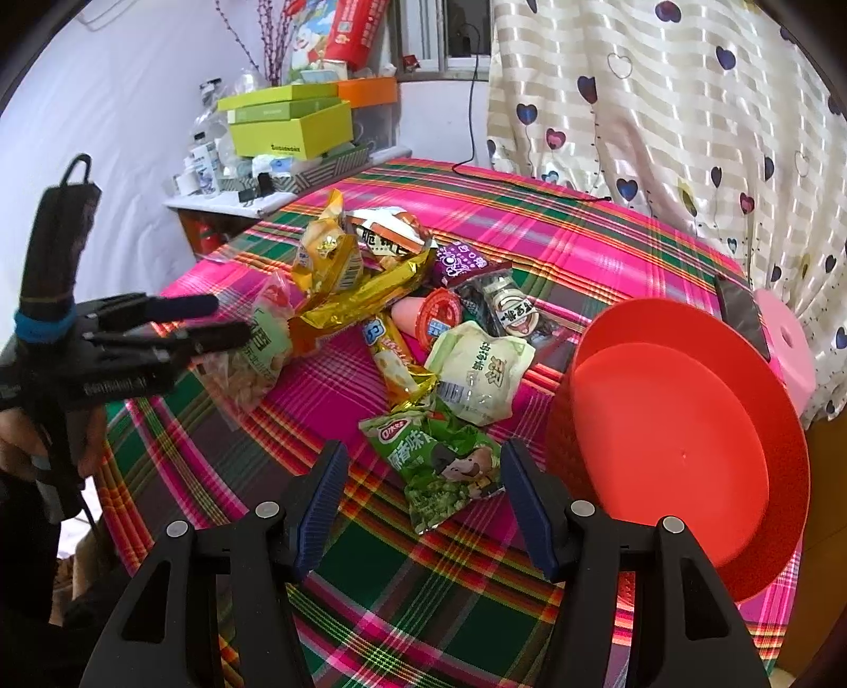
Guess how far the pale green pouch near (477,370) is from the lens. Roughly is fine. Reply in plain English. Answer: The distance between the lens and the pale green pouch near (477,370) is 20 centimeters.
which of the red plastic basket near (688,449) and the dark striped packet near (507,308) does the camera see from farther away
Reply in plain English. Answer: Of the red plastic basket near (688,449) and the dark striped packet near (507,308), the one with the larger depth is the dark striped packet.
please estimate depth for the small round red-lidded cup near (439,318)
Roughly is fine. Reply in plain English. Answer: The estimated depth of the small round red-lidded cup near (439,318) from the camera is 23 centimeters.
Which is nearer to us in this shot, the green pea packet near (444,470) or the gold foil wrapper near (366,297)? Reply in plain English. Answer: Looking at the green pea packet near (444,470) and the gold foil wrapper near (366,297), the camera sits closer to the green pea packet.
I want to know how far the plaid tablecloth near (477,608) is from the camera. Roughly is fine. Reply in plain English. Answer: The distance from the camera to the plaid tablecloth near (477,608) is 13 centimeters.
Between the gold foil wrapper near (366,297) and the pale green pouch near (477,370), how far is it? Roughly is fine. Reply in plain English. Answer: A string stretched from the pale green pouch near (477,370) to the gold foil wrapper near (366,297) would measure 9 centimeters.
